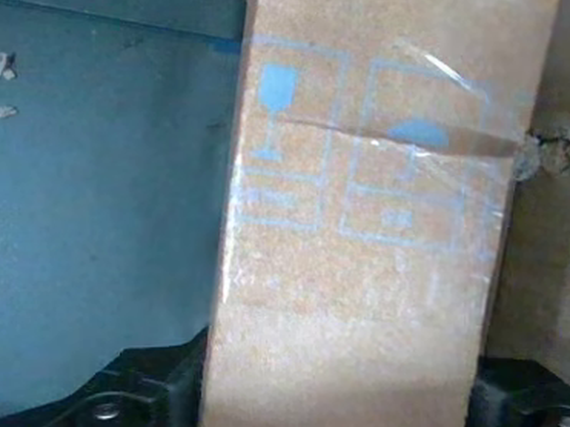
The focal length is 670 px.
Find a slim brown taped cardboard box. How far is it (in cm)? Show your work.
Location: (400, 17)
Edge pixels: (222, 260), (488, 290)
Apparent size = sqrt((488 - 222)**2 + (290 - 260)**2) = 268 px
Physical size ~ 5.0 cm
Depth = focal length * physical size / apparent size = 670 * 5.0 / 268 = 12.5 cm
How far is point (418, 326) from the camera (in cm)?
12.5
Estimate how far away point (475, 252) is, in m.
0.12
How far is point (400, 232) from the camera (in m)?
0.12
